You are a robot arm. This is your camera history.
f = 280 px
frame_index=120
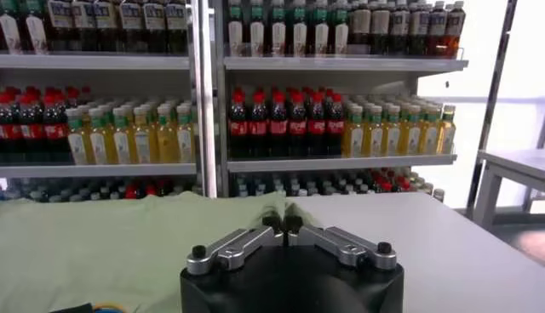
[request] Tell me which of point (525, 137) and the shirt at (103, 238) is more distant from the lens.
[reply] Point (525, 137).
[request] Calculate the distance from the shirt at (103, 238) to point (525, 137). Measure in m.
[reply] 2.353 metres.
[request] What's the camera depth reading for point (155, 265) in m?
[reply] 0.350 metres.
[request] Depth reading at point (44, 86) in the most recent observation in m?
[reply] 1.197 metres.
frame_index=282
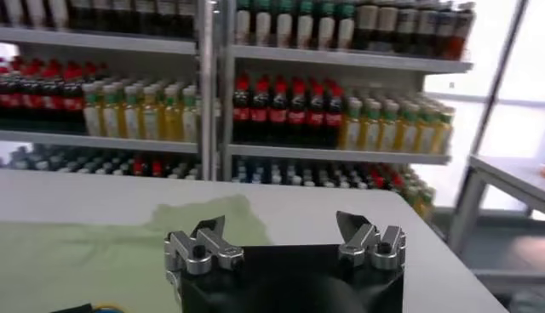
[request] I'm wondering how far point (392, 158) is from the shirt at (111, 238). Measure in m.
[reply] 0.942 metres.
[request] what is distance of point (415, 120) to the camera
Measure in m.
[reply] 1.031 metres.
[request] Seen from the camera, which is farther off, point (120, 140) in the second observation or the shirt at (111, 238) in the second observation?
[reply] Point (120, 140) in the second observation.
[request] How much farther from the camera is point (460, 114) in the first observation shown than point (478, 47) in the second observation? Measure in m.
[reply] 0.277 metres.
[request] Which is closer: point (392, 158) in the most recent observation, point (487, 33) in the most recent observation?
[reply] Point (392, 158) in the most recent observation.
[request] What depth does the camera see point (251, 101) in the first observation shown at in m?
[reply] 1.060 metres.
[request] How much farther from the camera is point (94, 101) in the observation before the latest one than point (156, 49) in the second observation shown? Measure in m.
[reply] 0.169 metres.
